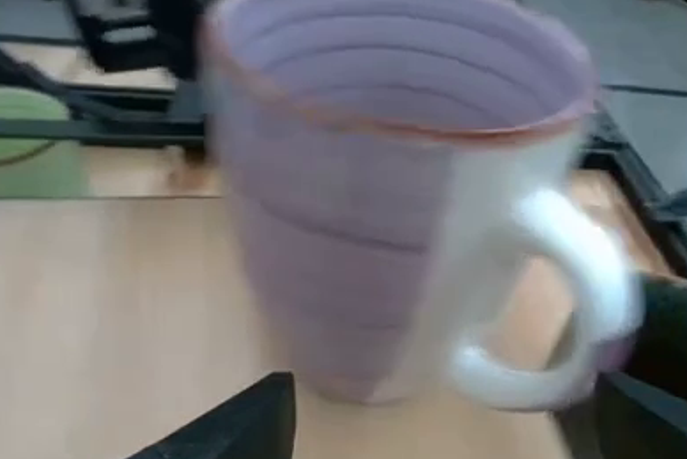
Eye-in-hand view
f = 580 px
Does the handle @ (556, 234) fall inside the right half of the frame?
Answer:
Yes.
To line the lavender mug @ (399, 94) up horizontally with the handle @ (556, 234) in the image, which way should it slide, right or left?
Answer:
Right.
If a lamp at the camera lit two equally pale objects, which would get more light, the handle @ (556, 234) or the green mug @ (15, 167)?
Answer:
The handle.
First claim: the handle @ (556, 234) is closer to the camera than the lavender mug @ (399, 94). Second claim: the lavender mug @ (399, 94) is closer to the camera than the handle @ (556, 234). Which should be accepted, the second claim or the first claim?
Answer:
The first claim.
From the camera's view, which side of the lavender mug @ (399, 94) faces away from the green mug @ (15, 167), left or right, so a sideways reach there won't hit the green mug @ (15, 167)?
Answer:
Right.
Suppose a haze effect is added that grows stronger toward the top of the picture; which of the handle @ (556, 234) or the lavender mug @ (399, 94) looks hazier?
Answer:
The lavender mug.
